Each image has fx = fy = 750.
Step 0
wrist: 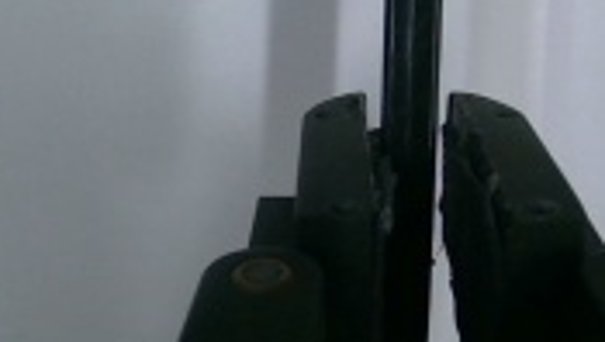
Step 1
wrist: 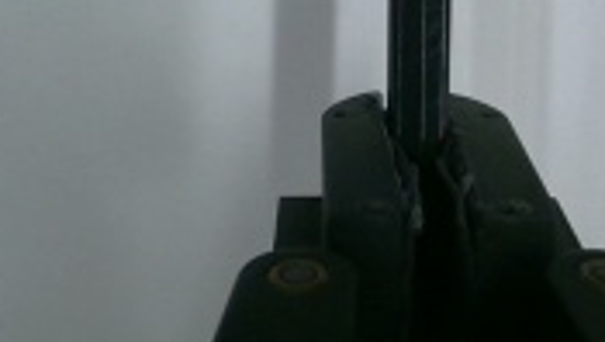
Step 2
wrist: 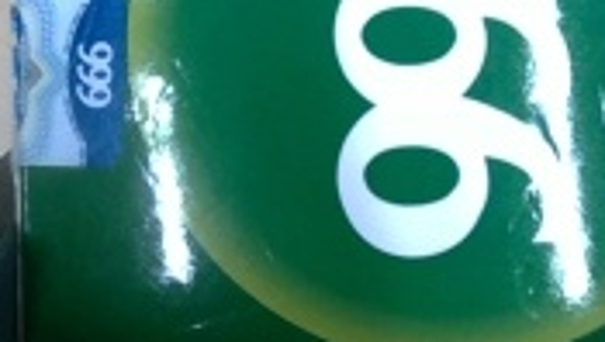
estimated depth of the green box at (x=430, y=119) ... 5.7 centimetres.
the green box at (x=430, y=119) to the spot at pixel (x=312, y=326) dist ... 1.8 centimetres.
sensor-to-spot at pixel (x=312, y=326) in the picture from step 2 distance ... 5.9 centimetres.
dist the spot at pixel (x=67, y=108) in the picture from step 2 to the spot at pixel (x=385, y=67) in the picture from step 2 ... 2.5 centimetres.
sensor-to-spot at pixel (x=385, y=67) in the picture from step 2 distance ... 5.7 centimetres.
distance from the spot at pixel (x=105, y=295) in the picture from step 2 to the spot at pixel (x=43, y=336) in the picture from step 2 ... 0.6 centimetres.
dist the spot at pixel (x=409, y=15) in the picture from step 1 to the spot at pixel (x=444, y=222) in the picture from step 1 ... 2.4 centimetres.
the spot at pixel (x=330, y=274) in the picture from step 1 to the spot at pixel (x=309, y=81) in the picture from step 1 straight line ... 7.9 centimetres.
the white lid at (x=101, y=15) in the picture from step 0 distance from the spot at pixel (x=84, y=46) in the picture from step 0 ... 0.7 centimetres.
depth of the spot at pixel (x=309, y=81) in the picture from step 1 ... 14.6 centimetres.
